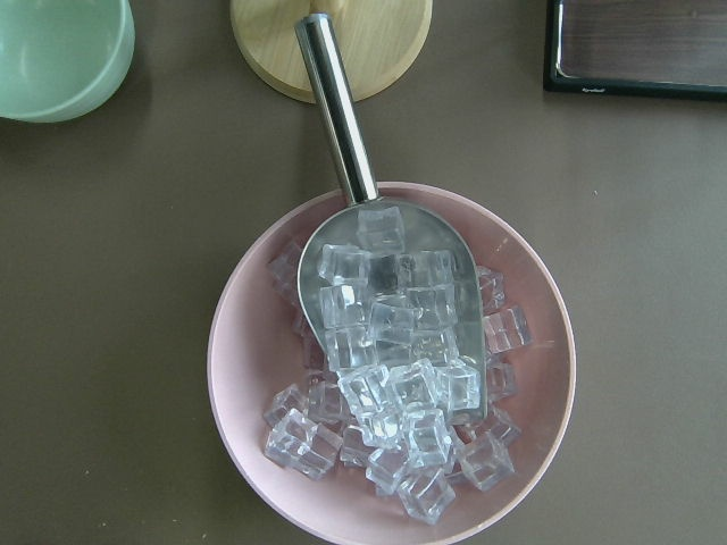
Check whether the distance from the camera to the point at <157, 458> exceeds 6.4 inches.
Yes
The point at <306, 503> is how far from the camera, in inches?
11.6 inches
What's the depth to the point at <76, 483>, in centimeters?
38.1 centimeters
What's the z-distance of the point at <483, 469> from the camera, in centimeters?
29.8 centimeters
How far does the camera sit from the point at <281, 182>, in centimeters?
39.2 centimeters
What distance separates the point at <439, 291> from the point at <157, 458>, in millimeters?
245 millimeters
